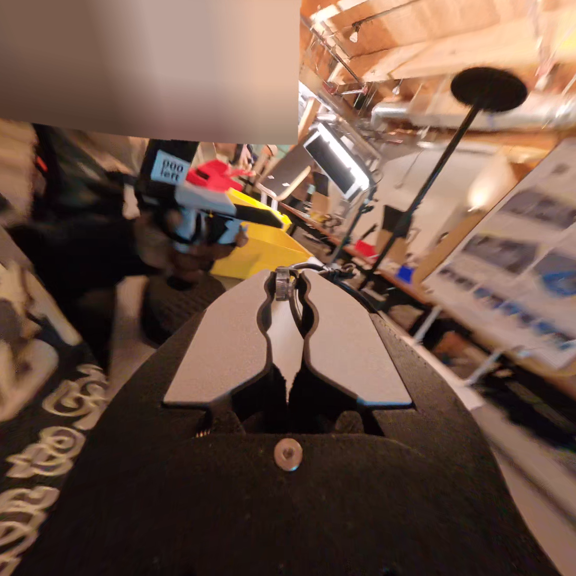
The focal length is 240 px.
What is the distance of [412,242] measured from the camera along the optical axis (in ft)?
16.003

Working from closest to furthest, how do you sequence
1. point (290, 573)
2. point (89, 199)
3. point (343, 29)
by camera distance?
point (290, 573)
point (89, 199)
point (343, 29)

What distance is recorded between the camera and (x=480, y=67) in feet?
4.211

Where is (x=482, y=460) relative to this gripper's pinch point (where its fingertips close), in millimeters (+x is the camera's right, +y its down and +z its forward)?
(43, 46, -92)

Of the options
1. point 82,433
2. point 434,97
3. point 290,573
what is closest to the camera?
point 290,573

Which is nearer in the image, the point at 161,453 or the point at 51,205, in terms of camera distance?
the point at 161,453

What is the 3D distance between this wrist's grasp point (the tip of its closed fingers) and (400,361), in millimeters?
84

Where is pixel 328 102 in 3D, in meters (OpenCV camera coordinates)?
(0.795, -3.624, 4.728)

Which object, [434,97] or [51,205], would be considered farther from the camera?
[434,97]

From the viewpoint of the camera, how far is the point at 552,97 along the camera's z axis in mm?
2400

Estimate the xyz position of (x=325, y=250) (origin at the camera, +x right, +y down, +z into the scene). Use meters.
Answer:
(0.719, -0.719, 4.652)

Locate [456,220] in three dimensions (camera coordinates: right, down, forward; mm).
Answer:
(3257, -1299, 4680)

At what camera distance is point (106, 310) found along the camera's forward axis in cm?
28.2

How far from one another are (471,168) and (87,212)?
5.611m

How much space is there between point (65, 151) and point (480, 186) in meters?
5.738

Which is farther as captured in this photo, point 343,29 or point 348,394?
point 343,29

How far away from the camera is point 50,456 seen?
0.481ft

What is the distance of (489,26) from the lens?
2736 mm

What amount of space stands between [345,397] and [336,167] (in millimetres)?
964

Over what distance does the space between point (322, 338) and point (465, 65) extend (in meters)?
4.407

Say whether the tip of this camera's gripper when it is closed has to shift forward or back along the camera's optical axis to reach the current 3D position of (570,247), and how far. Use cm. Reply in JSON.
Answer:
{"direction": "forward", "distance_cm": 32.0}

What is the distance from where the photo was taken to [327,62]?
4.633 m

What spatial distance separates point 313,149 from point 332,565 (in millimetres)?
1031

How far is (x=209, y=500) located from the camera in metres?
0.043

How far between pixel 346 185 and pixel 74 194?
3.090ft

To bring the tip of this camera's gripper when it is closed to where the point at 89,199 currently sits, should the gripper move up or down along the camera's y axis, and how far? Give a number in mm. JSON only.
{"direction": "up", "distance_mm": 295}

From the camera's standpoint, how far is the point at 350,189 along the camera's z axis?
2.943 feet
